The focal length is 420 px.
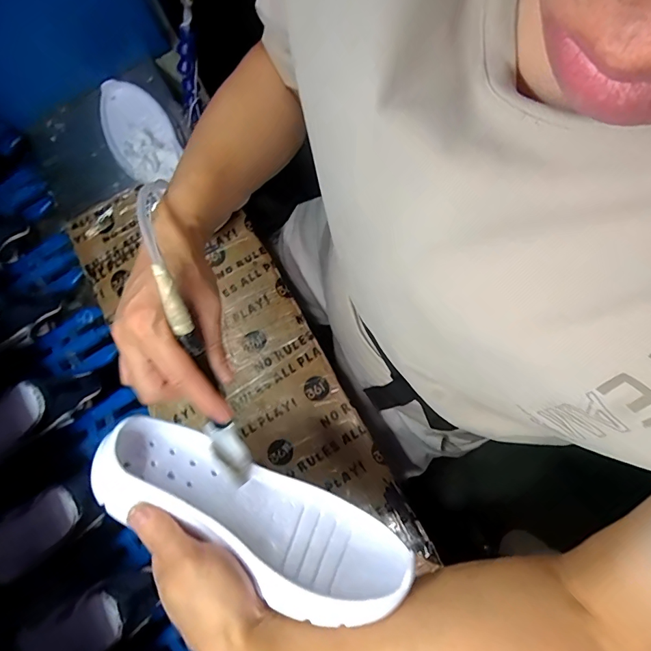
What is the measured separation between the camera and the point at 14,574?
1.736 feet

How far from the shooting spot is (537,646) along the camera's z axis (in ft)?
0.829

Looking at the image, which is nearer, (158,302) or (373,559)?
(158,302)

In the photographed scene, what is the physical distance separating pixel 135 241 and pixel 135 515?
1.444ft

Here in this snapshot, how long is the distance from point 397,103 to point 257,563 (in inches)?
12.00

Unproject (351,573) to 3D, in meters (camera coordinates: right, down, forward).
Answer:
(0.019, 0.183, 0.307)

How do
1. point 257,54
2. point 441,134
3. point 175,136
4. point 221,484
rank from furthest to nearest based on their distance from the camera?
point 175,136, point 257,54, point 221,484, point 441,134

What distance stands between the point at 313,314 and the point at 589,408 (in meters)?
0.563

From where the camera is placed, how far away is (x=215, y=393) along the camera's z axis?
297 mm

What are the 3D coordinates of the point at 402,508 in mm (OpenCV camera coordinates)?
(95, 225, 511)

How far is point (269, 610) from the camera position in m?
0.283

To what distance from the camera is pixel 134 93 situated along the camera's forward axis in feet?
2.092

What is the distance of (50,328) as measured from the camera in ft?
2.186

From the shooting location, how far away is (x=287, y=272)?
725mm

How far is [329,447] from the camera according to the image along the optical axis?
1.771 ft

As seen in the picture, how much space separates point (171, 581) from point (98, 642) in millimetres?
330

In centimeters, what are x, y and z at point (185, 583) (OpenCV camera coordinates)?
(-8.9, 16.5, 26.6)

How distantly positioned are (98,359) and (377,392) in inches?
17.33

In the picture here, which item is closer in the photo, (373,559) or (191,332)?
(191,332)

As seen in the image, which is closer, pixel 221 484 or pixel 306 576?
pixel 306 576

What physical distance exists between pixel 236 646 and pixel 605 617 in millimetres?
221

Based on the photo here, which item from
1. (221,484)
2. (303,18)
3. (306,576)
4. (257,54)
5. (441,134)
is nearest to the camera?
(441,134)

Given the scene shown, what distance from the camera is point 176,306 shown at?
10.89 inches
